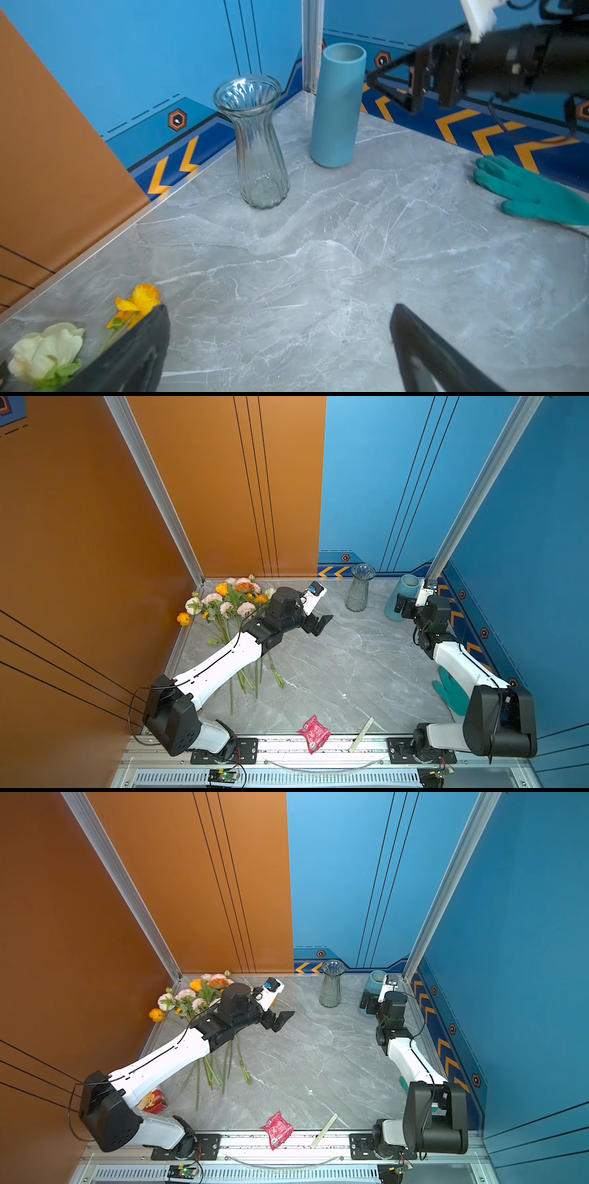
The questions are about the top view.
Prompt: Which is farther out, the teal glove located at (533, 192) or the yellow bloom located at (142, 299)?
Options: the yellow bloom | the teal glove
Response: the teal glove

Prompt: How far would I have to move to get from the yellow bloom located at (142, 299) to the blue cylinder vase located at (337, 105) in a straight line?
Options: 43.7 cm | 73.2 cm | 26.1 cm
Response: 43.7 cm

Prompt: how wide would u say the blue cylinder vase located at (337, 105) is
Options: 15.6 cm | 4.5 cm | 8.4 cm
Response: 8.4 cm

Prompt: How far is the blue cylinder vase located at (337, 105) from where the picture was taken?
Options: 22.1 cm | 41.1 cm
Response: 41.1 cm

